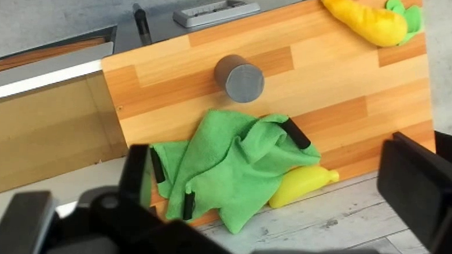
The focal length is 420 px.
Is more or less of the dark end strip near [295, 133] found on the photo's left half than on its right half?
Less

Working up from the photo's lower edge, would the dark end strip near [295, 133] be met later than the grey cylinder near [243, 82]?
No

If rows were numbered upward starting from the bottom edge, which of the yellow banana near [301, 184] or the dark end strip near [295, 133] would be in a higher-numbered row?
The dark end strip

